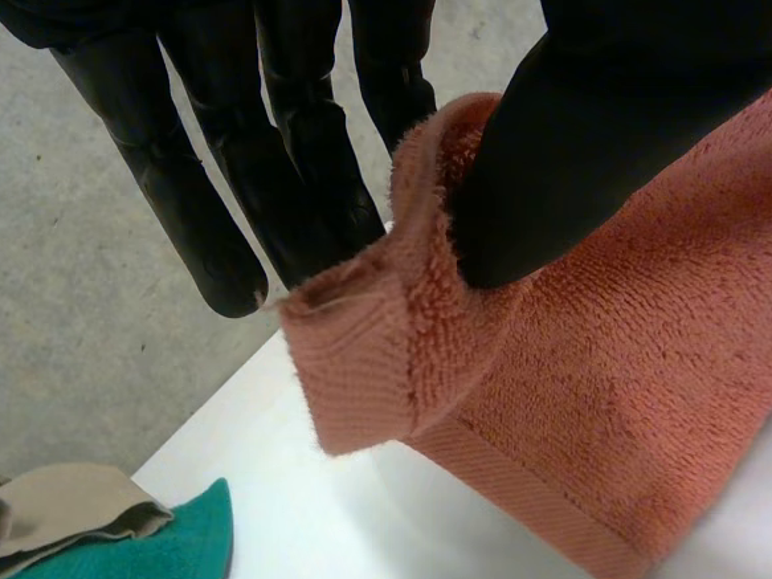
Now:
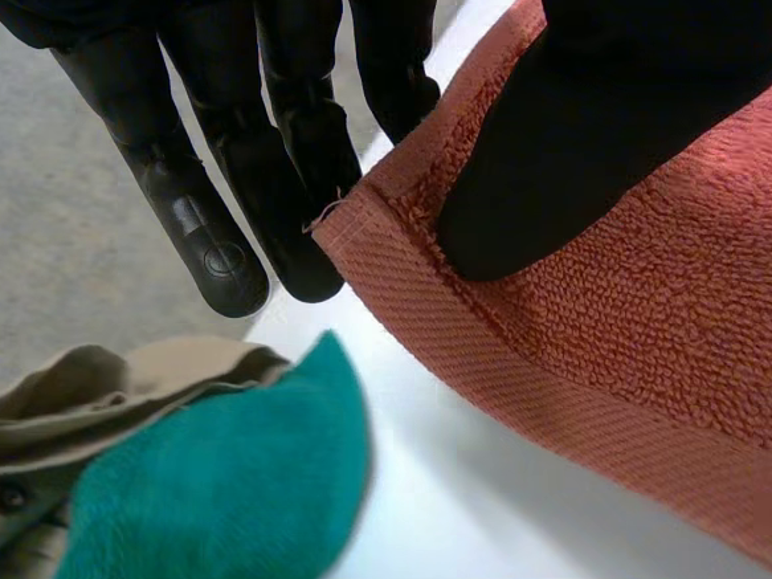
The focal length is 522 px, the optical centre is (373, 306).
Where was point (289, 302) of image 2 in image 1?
[200, 430]
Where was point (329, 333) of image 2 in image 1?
[220, 481]
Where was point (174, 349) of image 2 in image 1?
[67, 480]
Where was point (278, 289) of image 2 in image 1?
[197, 410]
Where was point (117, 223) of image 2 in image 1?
[55, 326]
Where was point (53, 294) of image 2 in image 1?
out of view
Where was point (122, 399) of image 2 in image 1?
out of view
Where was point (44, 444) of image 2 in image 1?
out of view
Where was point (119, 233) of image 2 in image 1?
[54, 336]
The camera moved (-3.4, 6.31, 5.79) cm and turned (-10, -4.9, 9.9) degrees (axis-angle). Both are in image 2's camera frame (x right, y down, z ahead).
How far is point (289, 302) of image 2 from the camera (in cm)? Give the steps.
Same point in image 1: (200, 430)
Lens distortion: small
Without the rotation = (200, 430) rotated by (10, 4.9, -9.9) degrees = (267, 358)
Shift in y = 358 - 302 = 56 px
Pixels from centre = 358 - 306 = 52 px
Depth = (focal length × move down - pixels from centre × move ahead) / shift = (522 × 6.31 - 52 × 5.79) / 56 = (3293.82 - 301.08) / 56 = 2992.74 / 56 = 53.4 cm
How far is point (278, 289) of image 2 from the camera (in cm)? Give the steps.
Same point in image 1: (197, 410)
Lens distortion: small
Without the rotation = (197, 410) rotated by (10, 4.9, -9.9) degrees = (260, 340)
Shift in y = 340 - 289 = 51 px
Pixels from centre = 340 - 306 = 34 px
Depth = (focal length × move down - pixels from centre × move ahead) / shift = (522 × 6.31 - 34 × 5.79) / 51 = (3293.82 - 196.86) / 51 = 3096.96 / 51 = 60.7 cm
